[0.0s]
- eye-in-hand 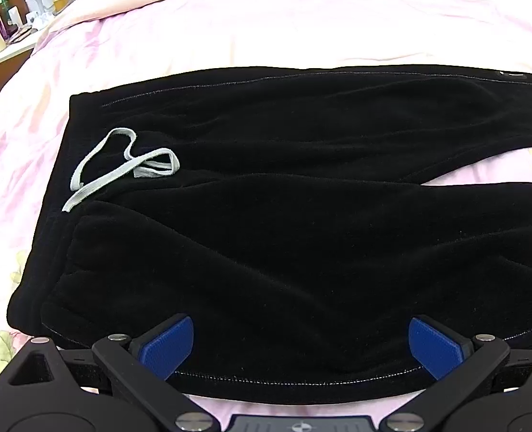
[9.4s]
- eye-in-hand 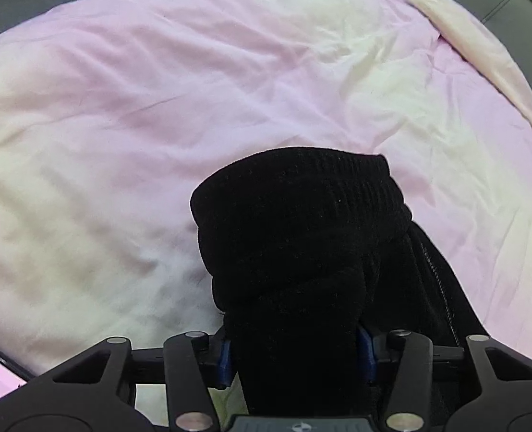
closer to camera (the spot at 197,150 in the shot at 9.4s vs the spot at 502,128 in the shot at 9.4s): the spot at 197,150 in the shot at 9.4s
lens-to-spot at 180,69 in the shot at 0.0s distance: 498 millimeters
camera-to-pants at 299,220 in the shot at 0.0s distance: 338 millimeters
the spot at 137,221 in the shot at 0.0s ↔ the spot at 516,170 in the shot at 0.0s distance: 437 millimeters
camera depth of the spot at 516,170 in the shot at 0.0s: 359 millimeters
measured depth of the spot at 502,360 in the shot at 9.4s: 72 millimeters
